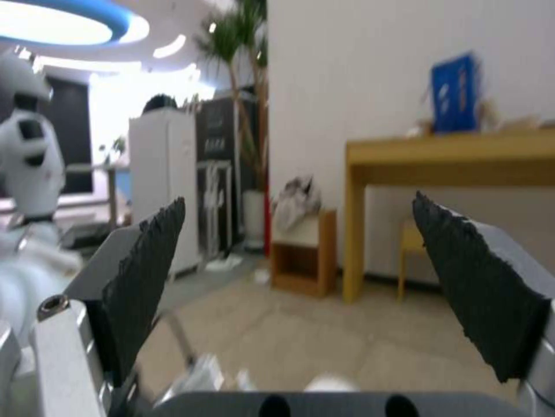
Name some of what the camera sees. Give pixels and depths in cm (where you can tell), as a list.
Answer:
- small wooden shelf (303, 255): 205.9 cm
- blue box (455, 91): 147.3 cm
- white wall (347, 63): 211.8 cm
- yellow wooden table (451, 160)

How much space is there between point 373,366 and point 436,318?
56.1 centimetres

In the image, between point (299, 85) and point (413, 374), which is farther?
point (299, 85)

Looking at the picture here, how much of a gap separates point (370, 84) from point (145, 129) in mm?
1668

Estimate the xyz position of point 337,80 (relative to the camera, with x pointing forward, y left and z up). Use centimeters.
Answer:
(216.0, -45.3, 73.3)

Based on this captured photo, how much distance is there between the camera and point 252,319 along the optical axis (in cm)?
162.2

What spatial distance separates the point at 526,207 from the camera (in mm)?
1658

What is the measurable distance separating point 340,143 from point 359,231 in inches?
22.09

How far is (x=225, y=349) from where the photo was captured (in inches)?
53.49

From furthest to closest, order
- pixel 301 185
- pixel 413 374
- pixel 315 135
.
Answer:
pixel 315 135 → pixel 301 185 → pixel 413 374

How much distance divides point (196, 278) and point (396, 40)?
6.540 ft

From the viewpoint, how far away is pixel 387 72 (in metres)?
1.973

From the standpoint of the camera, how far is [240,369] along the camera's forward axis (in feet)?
3.956

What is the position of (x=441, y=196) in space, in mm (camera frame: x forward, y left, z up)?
(1868, -1088, 57)

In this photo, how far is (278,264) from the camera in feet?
6.605

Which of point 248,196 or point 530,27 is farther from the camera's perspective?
point 248,196

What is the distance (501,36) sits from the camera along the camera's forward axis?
5.369 ft

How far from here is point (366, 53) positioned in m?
2.039
